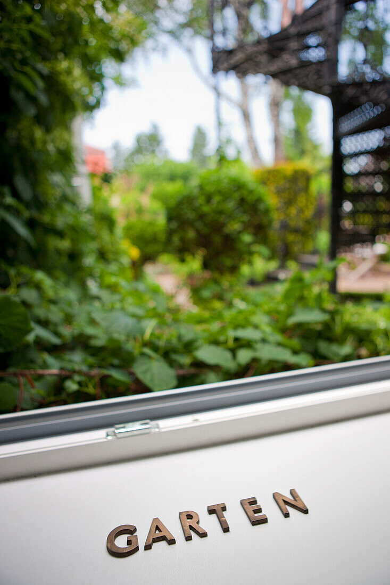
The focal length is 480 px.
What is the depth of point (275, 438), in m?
0.593
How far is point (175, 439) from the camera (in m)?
0.576
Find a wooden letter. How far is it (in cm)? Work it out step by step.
Position in the image: (290, 502)
Edge pixels: (273, 498), (308, 509)
Size in pixels = √((308 - 273)² + (509 - 498)²) = 37 px
Physical size ≈ 4.1 cm
Depth = focal length × physical size / size in pixels = 480 × 4.1 / 37 = 53.2 cm
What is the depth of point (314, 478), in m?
0.559
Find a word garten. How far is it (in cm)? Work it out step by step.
Position in the image: (195, 526)
Edge pixels: (107, 544), (300, 500)
Size in pixels = √((300 - 107)² + (544 - 500)²) = 198 px
Physical size ≈ 21.6 cm
Depth = focal length × physical size / size in pixels = 480 × 21.6 / 198 = 52.4 cm
